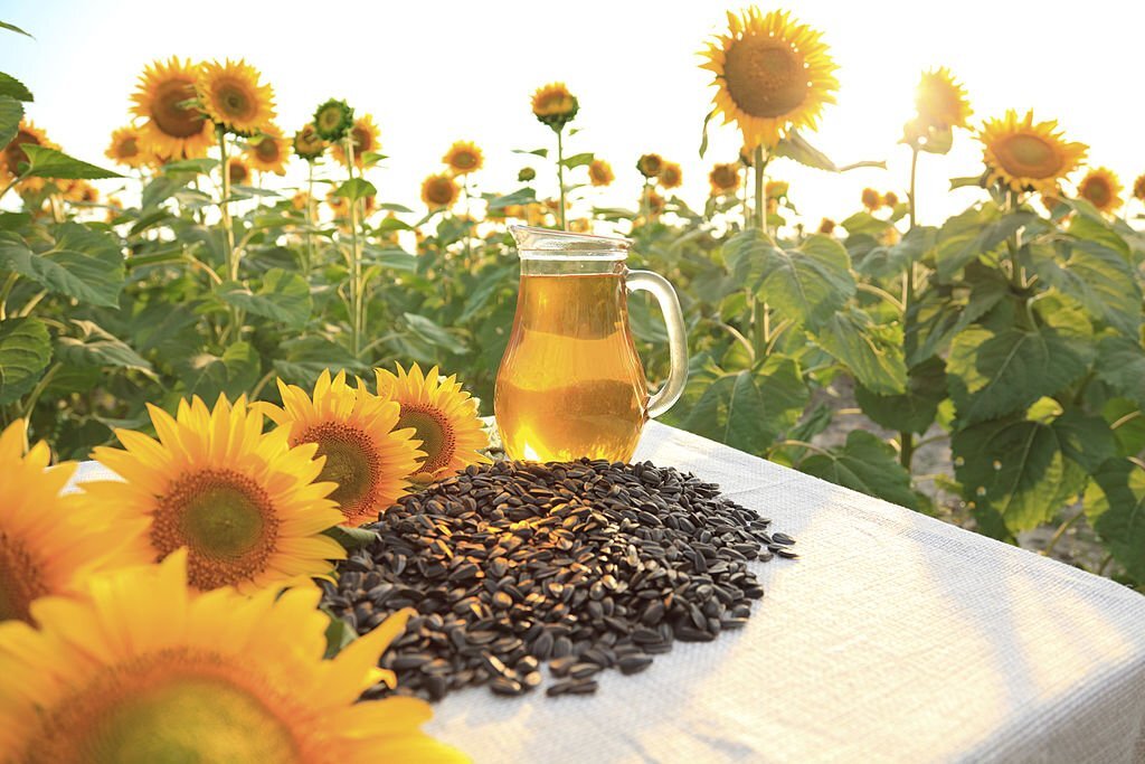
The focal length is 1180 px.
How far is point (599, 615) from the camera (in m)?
0.661
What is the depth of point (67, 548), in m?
0.543
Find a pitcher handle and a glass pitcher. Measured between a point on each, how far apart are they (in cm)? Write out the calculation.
Pitcher handle: pixel (673, 337), depth: about 92.9 cm
Glass pitcher: pixel (580, 351), depth: about 85.8 cm
Gap in the image plane: about 7.5 cm
Depth gap = 92.9 - 85.8 = 7.1 cm
Distance = sqrt(gap in the image plane^2 + depth gap^2) = sqrt(7.5^2 + 7.1^2) = 10.3 cm
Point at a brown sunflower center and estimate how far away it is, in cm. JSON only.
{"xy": [217, 527], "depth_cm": 64.5}
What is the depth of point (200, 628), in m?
0.497
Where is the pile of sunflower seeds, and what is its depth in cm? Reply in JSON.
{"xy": [554, 573], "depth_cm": 69.2}
